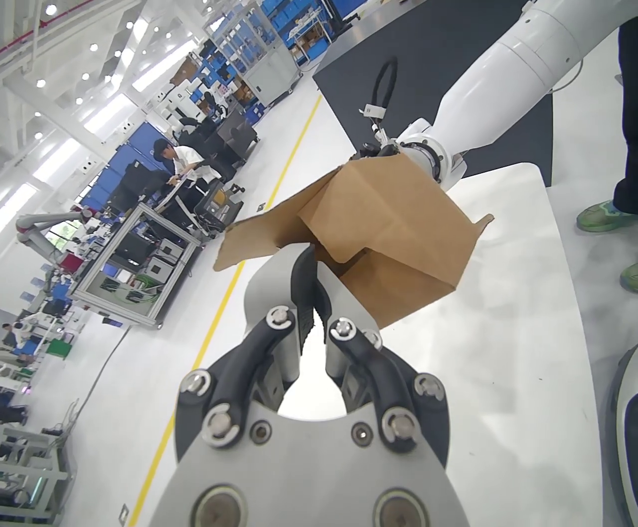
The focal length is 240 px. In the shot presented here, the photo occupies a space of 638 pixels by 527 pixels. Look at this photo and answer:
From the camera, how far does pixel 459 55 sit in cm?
71.1

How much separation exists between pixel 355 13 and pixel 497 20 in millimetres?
5917

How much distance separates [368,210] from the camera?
11.4 cm

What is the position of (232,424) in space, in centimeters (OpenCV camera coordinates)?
(-1.9, 4.0, 5.8)

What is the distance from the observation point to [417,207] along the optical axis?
0.121 meters

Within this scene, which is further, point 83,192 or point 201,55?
point 201,55

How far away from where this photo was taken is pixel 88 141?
4.791m

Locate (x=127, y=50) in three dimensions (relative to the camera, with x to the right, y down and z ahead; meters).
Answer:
(-4.220, -4.956, 4.952)

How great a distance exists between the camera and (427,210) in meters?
0.124

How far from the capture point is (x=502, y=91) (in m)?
0.247

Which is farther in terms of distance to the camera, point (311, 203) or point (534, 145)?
point (534, 145)

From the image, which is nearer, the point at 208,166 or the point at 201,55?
the point at 208,166

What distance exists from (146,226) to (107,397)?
2.202 meters

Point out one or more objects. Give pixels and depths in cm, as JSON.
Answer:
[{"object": "carton", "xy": [393, 224], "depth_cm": 11.1}, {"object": "desk", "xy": [524, 350], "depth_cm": 30.6}]

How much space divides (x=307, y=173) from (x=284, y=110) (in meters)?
2.904

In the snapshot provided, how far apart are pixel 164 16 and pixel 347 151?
6368 mm

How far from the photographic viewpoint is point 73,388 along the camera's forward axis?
3.634 meters

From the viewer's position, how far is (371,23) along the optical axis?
82.6 centimetres
